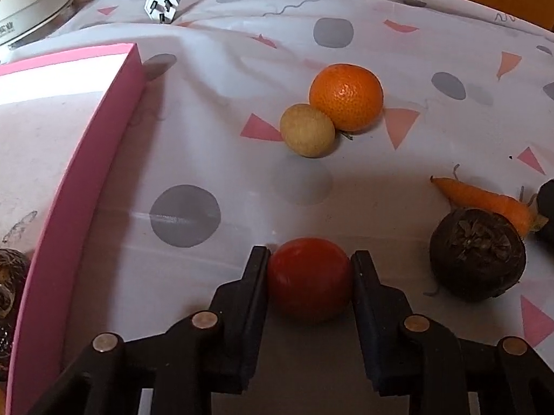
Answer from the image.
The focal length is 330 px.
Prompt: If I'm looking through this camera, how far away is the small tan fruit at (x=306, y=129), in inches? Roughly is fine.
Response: Roughly 6 inches from the viewpoint.

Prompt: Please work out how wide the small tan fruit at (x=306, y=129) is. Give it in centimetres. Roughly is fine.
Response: Somewhere near 3 centimetres.

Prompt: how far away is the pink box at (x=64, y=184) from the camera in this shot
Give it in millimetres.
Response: It's 94 millimetres away.

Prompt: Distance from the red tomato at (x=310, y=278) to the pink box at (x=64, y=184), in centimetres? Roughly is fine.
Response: Straight line: 9 centimetres.

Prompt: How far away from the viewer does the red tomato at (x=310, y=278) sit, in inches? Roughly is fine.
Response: I'd estimate 4 inches.

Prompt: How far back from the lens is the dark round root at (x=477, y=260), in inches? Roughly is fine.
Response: That's 4 inches.

